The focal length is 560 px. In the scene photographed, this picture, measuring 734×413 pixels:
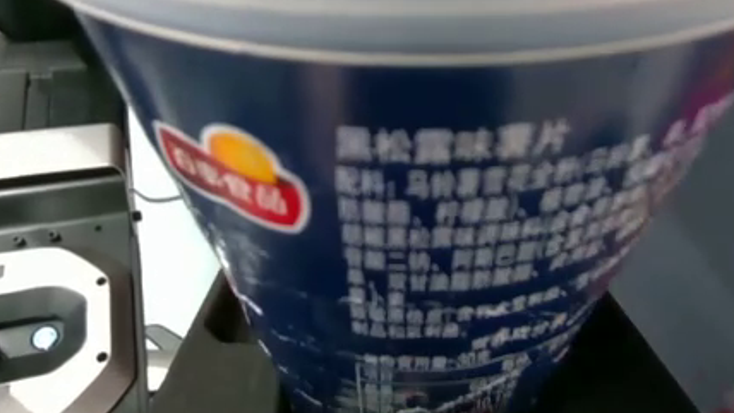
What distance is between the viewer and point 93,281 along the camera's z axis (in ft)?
1.396

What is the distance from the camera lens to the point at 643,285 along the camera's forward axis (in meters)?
0.304

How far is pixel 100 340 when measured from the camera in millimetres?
394

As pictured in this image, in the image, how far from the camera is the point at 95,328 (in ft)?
1.314

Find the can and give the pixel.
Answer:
(451, 213)

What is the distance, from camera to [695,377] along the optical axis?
0.273 metres

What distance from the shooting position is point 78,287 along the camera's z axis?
41.9 centimetres

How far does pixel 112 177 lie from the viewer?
0.489 metres

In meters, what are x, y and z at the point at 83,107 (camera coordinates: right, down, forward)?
(-0.275, -0.096, 0.529)

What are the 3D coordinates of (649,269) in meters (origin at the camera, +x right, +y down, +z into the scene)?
(0.153, 0.035, 0.311)

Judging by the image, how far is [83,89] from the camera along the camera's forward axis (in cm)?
54.4
